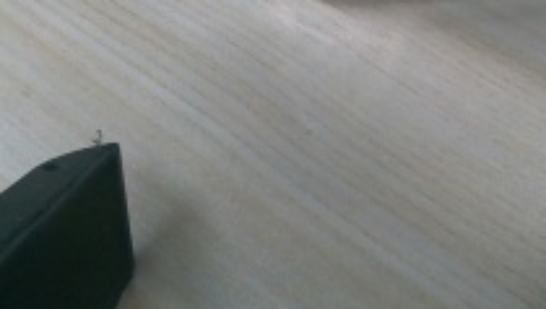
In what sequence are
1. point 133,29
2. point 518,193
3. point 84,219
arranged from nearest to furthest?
1. point 84,219
2. point 518,193
3. point 133,29

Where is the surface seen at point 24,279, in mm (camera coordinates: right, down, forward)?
(-25, 13, 63)

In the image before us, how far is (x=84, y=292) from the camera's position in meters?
0.07

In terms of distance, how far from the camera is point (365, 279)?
0.10m

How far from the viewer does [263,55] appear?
0.12 metres

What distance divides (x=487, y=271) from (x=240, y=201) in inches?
1.77

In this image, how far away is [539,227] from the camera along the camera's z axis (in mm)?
96

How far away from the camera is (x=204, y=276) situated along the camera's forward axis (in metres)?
0.10

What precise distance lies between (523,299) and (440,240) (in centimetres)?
1.7

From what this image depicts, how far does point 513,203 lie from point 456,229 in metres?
0.01

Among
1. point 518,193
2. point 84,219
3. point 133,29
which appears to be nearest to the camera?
point 84,219

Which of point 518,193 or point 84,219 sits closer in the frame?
point 84,219

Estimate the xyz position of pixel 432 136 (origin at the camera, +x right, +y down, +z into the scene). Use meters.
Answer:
(0.031, -0.003, 0.105)

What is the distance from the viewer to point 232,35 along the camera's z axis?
0.12 m

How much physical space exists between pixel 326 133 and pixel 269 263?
0.03m

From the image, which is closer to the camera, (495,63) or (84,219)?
(84,219)

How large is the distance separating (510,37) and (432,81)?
0.067ft

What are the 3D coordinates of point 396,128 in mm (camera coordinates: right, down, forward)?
(24, -5, 107)

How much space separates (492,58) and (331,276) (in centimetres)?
5.5

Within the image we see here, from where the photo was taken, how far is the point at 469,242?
9.6 cm

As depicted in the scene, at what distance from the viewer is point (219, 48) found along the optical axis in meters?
0.12

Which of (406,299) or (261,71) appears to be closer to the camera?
(406,299)

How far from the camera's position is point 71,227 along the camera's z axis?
0.234 ft
